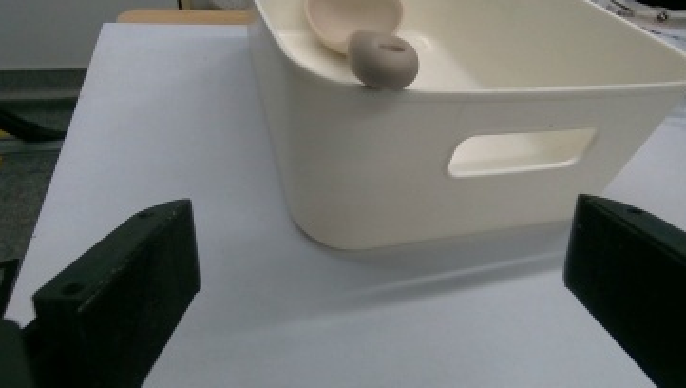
depth of pixel <160, 40>
(in centimetres) No need to be exact. Reply in plain English. Roughly 34 cm from the viewpoint.
Range to the bin @ <392, 170>? (in centimetres) No need to be exact. Reply in plain English. About 16 cm.
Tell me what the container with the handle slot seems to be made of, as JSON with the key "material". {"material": "plastic"}
What is the depth value of pixel <381, 181>? (in centimetres) No need to be exact. Reply in plain English. Approximately 17 cm.
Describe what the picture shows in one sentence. A cream-coloured plastic bin with a handle slot sits on a white tabletop between two dark gripper fingers, with a rounded grey-brown object at its rim and a pale, bowl-like item inside.
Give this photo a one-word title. Container
How far is pixel <643, 356> from me, looking through this camera? (in centimetres) No need to be exact. Reply in plain English. I'd estimate 8 cm.
